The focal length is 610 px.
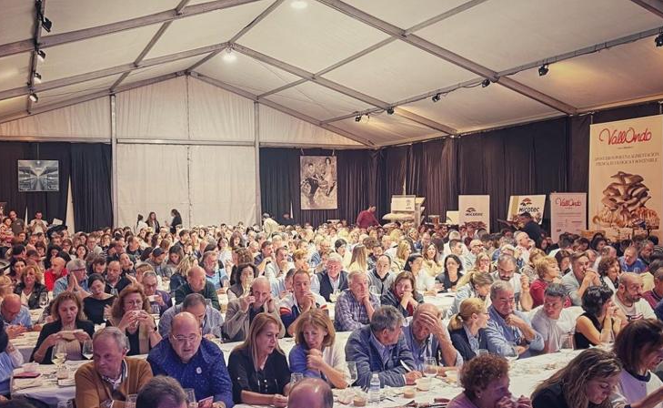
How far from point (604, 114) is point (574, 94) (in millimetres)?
1051

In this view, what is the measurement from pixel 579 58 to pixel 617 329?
7787 millimetres

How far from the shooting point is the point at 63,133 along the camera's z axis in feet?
60.3

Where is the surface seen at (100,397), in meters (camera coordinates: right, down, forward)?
(-1.27, 1.06, 3.28)

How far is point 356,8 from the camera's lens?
38.0ft

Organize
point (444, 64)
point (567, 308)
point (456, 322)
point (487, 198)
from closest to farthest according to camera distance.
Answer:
1. point (456, 322)
2. point (567, 308)
3. point (444, 64)
4. point (487, 198)

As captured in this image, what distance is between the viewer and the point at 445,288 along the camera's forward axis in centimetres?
869

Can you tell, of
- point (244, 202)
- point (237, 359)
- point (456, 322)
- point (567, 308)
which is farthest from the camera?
point (244, 202)

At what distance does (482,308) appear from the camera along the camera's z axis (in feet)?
15.1

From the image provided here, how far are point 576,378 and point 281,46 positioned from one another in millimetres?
12766

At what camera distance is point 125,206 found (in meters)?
19.4

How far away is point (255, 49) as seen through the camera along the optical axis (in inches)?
609

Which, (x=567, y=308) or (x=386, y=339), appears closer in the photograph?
(x=386, y=339)

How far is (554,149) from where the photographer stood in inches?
610

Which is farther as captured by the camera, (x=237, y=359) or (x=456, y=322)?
(x=456, y=322)

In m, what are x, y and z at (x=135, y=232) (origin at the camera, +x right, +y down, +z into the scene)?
(-6.24, 0.91, 19.13)

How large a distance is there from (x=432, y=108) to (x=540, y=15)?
6.61m

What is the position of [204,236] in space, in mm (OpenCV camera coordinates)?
(-2982, 756, 14187)

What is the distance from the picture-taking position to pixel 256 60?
53.7ft

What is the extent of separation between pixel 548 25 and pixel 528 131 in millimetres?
5943

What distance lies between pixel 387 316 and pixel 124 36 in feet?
29.6

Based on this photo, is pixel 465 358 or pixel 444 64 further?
pixel 444 64

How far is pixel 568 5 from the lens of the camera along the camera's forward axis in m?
9.78
